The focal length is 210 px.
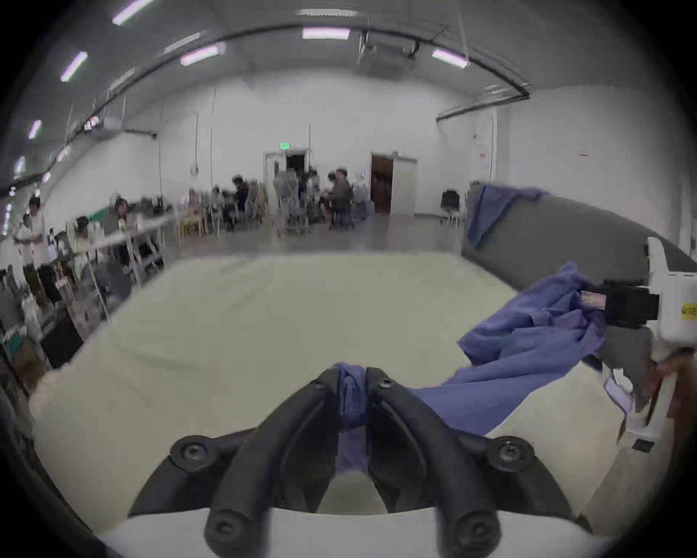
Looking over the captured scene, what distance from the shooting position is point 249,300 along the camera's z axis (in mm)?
716

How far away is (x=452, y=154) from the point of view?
6.136 meters

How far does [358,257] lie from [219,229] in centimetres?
445.1

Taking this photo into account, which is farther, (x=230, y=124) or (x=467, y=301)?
(x=230, y=124)

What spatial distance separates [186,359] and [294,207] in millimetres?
3463

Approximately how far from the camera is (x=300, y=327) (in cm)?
60.3

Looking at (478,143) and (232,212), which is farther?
(478,143)

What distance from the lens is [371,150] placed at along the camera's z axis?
19.471 ft

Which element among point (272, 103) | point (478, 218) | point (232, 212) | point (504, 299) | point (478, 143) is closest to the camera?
point (504, 299)

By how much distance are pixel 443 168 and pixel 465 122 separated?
226.6cm

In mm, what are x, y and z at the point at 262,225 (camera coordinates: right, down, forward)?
(-2103, -1319, 4642)

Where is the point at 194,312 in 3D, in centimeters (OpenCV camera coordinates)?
(-56.4, 12.2, 61.4)

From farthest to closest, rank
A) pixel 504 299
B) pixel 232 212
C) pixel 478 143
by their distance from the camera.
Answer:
pixel 478 143
pixel 232 212
pixel 504 299

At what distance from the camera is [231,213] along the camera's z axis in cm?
400.7

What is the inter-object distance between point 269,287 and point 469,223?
1209mm

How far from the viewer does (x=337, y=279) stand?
0.909 metres

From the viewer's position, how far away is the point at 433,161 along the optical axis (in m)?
6.227

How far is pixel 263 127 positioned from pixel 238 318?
7137 mm

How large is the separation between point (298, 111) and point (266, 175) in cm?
237.0

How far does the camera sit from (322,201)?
4016mm

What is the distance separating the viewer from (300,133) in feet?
17.740

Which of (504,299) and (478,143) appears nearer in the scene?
(504,299)

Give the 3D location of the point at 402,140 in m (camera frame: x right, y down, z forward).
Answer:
(1.812, -4.712, 5.835)
